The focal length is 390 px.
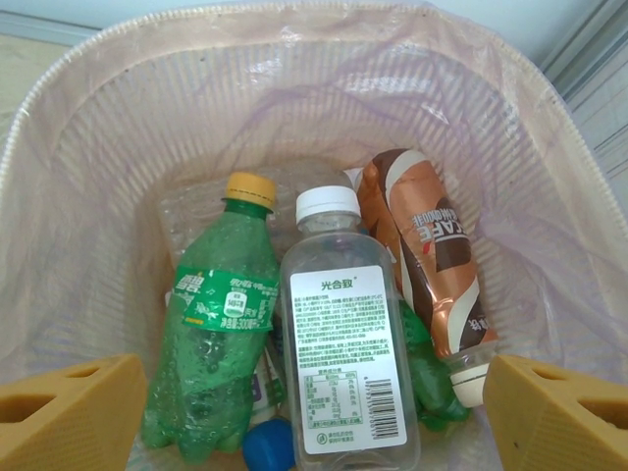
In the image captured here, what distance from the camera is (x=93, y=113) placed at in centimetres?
18.2

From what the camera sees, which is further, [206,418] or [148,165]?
[148,165]

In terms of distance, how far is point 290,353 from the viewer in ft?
0.69

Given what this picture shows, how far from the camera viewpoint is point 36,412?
65 mm

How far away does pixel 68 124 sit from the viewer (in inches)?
6.82

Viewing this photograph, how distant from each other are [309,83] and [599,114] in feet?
1.27

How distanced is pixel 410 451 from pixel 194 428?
112 millimetres

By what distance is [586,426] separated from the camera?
0.201ft

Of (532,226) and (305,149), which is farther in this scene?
(305,149)

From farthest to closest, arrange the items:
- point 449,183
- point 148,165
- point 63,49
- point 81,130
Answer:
point 63,49 > point 449,183 > point 148,165 > point 81,130

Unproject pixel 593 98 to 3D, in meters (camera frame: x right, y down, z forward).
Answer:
(0.328, -0.157, 0.446)

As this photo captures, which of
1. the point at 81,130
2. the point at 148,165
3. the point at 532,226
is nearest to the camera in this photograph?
the point at 81,130

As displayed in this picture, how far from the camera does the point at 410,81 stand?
9.09 inches

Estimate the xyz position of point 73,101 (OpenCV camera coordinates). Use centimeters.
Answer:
(-10.7, -5.9, 17.2)

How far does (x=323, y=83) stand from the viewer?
9.22 inches

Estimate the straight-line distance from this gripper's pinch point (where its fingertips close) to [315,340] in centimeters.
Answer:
11.8

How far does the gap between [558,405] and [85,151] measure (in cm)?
20.6

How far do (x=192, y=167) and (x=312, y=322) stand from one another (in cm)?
13.4

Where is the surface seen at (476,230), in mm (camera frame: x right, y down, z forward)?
(105, -2, 245)

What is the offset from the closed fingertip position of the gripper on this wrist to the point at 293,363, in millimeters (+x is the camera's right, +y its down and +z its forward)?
(-10, 37, 115)

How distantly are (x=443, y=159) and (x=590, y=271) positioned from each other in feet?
0.39

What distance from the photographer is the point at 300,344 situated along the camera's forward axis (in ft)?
0.69

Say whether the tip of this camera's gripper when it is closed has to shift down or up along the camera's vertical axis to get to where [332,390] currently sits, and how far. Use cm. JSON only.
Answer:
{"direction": "down", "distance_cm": 4.8}

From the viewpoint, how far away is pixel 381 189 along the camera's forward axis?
0.842 feet

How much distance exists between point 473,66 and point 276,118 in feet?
0.40

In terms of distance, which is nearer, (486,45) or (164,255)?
(486,45)

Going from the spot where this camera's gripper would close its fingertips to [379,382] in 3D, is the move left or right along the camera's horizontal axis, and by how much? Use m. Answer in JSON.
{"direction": "right", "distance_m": 0.035}
